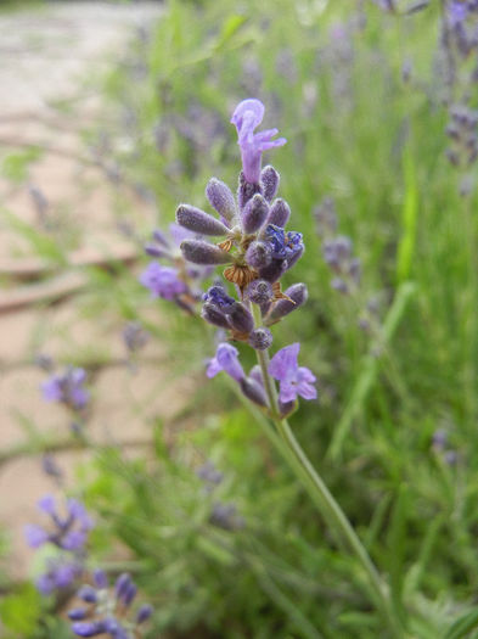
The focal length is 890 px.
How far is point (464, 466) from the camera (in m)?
0.198
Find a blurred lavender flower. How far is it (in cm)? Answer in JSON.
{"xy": [62, 542], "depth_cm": 17.8}
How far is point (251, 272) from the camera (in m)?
0.102
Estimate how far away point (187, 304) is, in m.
0.143
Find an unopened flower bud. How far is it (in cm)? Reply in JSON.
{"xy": [200, 220], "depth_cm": 10.5}
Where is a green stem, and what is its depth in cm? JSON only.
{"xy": [325, 497], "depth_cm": 11.9}
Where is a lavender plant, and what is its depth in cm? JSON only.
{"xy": [263, 307], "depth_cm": 11.0}
